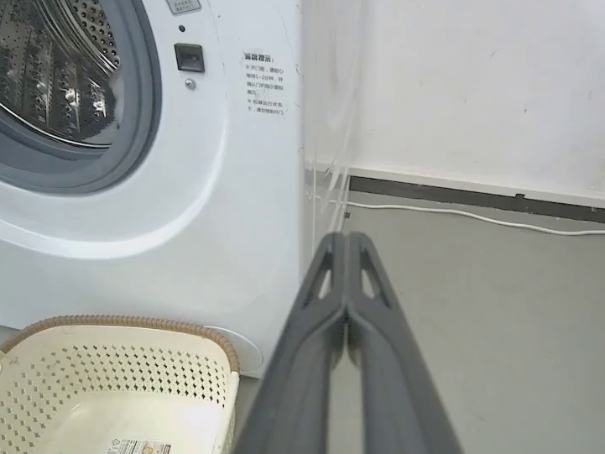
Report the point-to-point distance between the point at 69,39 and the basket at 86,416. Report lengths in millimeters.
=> about 544 mm
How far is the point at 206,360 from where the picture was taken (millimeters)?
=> about 548 mm
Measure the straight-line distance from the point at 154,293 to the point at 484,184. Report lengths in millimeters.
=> about 716 mm
